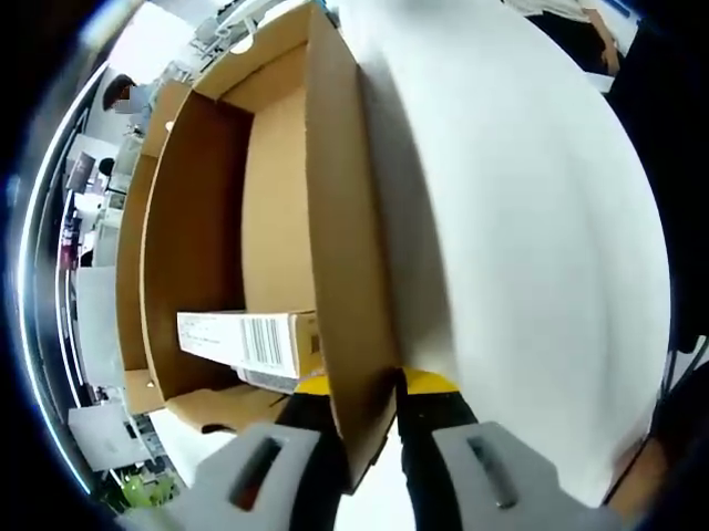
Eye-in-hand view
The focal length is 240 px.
<question>depth from camera for the small white carton seen at (253, 341)</question>
<answer>~96 millimeters</answer>
<question>Based on this photo, what's the distance between the open shoe box seen at (277, 210) and the spot at (185, 245)?</question>
<answer>~85 millimeters</answer>
<question>What's the camera depth reading for the spot at (422, 301)?</question>
<answer>~137 millimeters</answer>
